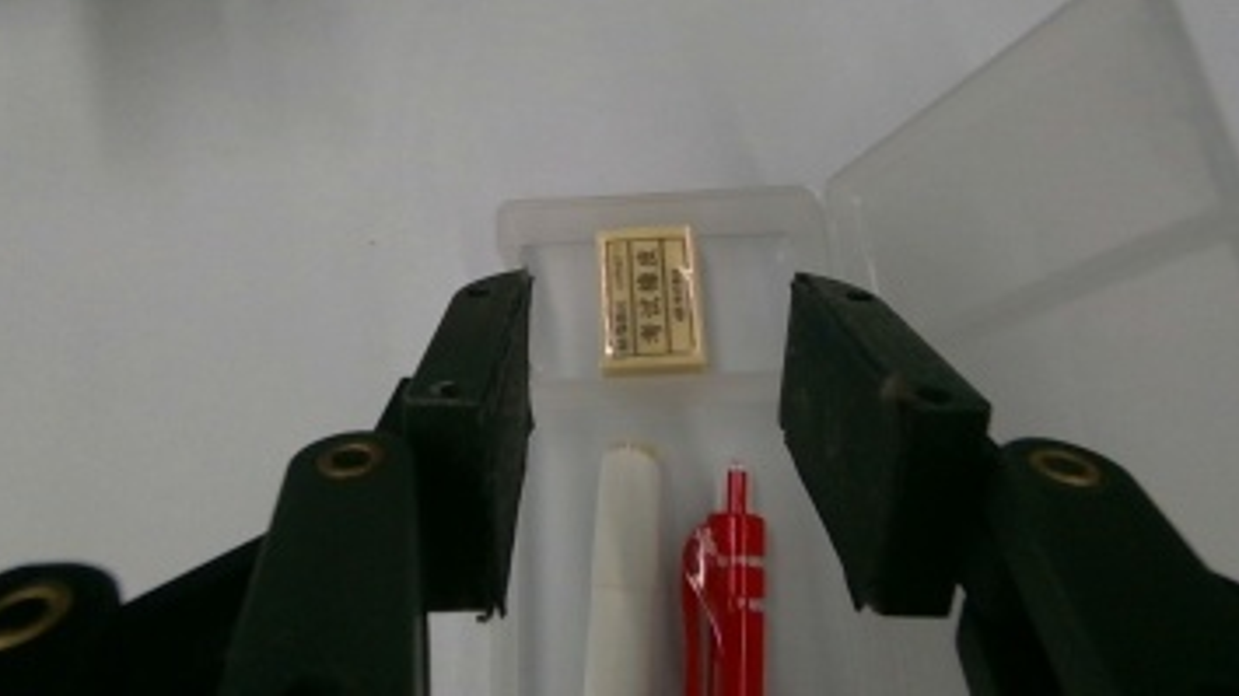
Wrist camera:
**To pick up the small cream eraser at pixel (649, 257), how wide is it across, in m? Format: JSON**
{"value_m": 0.020}

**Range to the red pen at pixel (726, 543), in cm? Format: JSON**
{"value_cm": 14.8}

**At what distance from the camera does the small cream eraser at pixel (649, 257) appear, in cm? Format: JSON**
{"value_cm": 16.9}

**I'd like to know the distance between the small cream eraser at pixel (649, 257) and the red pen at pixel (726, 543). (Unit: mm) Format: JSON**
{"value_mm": 62}

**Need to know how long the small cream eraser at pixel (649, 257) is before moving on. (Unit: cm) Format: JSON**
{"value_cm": 3.3}

